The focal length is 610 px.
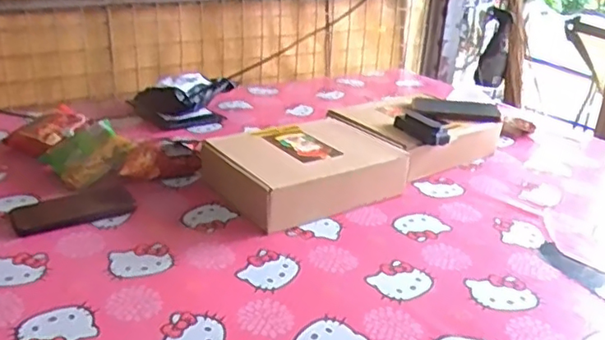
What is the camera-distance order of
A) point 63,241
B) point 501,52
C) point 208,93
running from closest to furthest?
point 63,241
point 208,93
point 501,52

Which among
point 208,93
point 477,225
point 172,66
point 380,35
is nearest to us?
point 477,225

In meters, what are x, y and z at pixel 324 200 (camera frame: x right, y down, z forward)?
(0.032, 0.045, 0.901)

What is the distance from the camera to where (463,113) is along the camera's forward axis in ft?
3.836

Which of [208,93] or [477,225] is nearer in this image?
[477,225]

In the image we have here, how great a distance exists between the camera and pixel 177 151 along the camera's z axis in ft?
3.218

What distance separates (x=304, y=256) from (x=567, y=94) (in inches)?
62.16

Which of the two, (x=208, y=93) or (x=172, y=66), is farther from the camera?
(x=172, y=66)

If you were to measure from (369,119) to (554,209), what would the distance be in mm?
339

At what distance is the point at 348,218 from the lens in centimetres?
90.5

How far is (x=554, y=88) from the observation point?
2.062 metres

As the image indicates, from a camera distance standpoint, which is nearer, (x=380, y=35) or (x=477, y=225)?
(x=477, y=225)

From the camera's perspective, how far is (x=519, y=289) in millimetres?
767

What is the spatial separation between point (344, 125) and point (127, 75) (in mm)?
543

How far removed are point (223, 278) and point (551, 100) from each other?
5.436 feet

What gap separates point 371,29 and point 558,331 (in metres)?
1.156

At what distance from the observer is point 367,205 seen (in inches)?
37.33

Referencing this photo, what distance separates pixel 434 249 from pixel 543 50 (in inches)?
56.29

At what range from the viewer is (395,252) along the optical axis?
826 millimetres

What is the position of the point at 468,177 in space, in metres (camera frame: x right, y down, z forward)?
(0.290, 0.014, 1.065)

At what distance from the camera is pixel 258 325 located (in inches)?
26.44

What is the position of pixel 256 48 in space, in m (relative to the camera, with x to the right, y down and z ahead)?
(-0.115, -0.303, 1.516)

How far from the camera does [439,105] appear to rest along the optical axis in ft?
3.863
